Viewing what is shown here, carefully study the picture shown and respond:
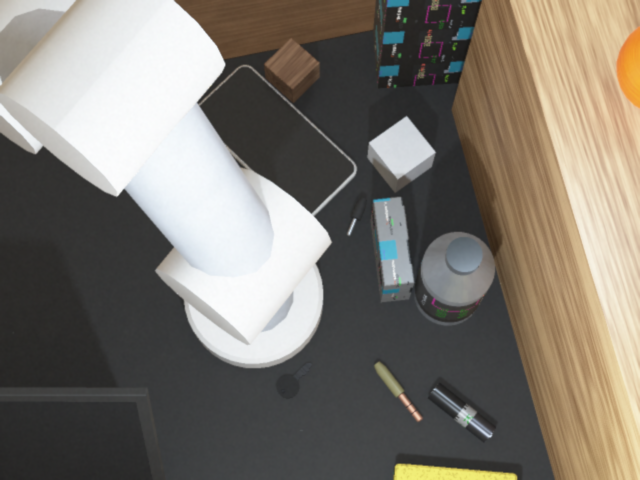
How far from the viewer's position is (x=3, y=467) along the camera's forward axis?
1.048 m

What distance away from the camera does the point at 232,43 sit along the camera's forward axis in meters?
1.888

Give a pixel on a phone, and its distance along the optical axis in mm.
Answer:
(276, 139), 1209 mm

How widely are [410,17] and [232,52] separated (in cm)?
87.7

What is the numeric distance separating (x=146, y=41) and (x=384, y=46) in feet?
1.395

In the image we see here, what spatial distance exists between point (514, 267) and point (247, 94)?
317 mm

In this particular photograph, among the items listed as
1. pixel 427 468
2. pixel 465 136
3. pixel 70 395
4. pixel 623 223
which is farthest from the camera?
pixel 465 136

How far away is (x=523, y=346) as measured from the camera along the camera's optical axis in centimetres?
114.0

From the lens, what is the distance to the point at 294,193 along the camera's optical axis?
1.195 meters

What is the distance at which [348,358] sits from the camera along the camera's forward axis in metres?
1.164

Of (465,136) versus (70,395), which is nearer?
(70,395)

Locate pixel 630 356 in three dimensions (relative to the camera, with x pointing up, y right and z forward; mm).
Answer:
(-78, 207, 836)

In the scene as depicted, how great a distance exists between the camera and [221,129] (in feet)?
3.975

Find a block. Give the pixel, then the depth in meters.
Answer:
[401,154], 1.167 meters

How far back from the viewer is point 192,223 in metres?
0.875

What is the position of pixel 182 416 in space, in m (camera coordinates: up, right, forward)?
(-0.162, -0.126, 1.151)

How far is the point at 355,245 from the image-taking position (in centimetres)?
119.1

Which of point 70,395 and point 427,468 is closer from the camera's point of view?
point 70,395

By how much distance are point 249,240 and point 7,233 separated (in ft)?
1.188
